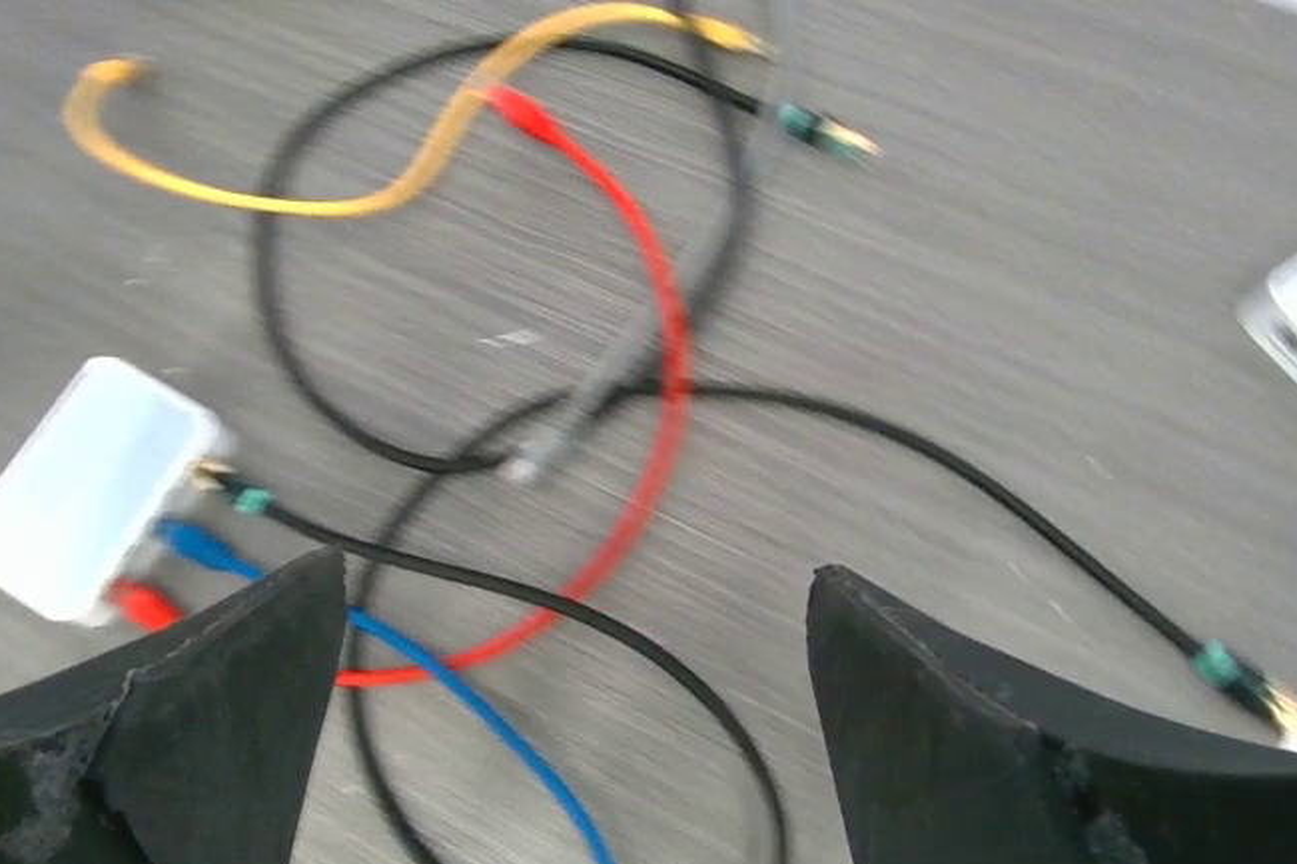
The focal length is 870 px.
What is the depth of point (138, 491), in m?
0.362
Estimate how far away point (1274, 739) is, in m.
0.317
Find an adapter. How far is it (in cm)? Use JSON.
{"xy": [50, 539], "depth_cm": 35.8}
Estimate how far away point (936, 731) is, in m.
0.094
